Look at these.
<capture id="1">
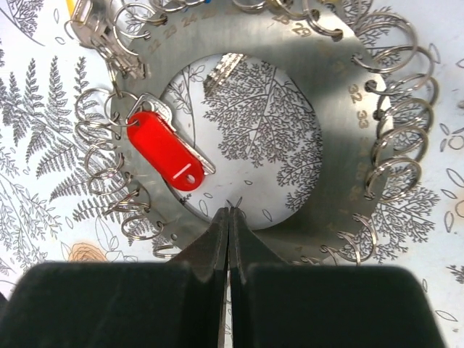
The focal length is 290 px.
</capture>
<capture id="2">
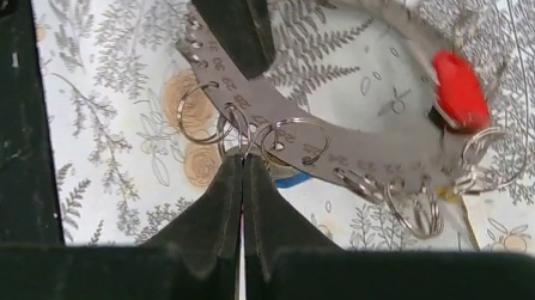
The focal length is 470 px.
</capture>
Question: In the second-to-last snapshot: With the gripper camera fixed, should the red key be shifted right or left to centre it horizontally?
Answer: right

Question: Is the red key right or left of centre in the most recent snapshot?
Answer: right

